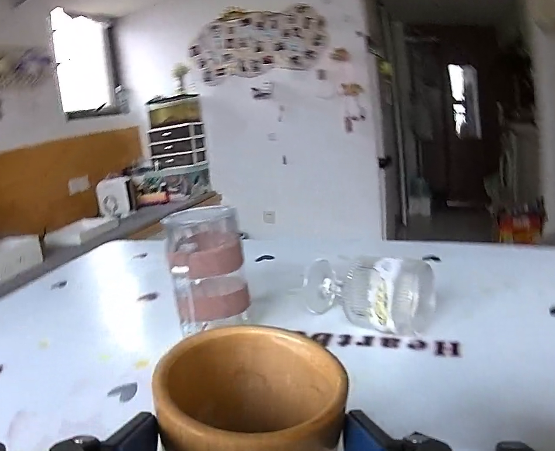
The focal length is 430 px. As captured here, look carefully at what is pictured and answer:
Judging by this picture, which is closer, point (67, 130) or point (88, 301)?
point (88, 301)

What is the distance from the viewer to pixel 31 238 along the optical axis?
1714 mm

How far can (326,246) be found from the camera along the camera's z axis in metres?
0.719

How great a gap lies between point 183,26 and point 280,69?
78.7cm

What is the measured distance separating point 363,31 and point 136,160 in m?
1.809

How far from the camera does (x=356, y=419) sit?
0.118 meters

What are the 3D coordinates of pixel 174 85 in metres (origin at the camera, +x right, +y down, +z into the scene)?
(-0.704, -1.016, 2.922)

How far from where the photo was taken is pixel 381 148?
2614mm

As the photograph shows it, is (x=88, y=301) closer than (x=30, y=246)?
Yes

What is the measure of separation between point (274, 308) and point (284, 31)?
2474 millimetres

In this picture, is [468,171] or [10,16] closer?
[10,16]

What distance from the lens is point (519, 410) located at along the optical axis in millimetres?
272

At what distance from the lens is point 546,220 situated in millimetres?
2307

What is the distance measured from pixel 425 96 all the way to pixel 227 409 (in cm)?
457.8

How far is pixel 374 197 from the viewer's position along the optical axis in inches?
104.92

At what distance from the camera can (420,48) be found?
13.444 feet

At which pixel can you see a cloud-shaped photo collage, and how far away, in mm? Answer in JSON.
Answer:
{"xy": [262, 44], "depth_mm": 2647}

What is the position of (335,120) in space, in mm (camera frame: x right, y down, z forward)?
(356, -653, 2623)
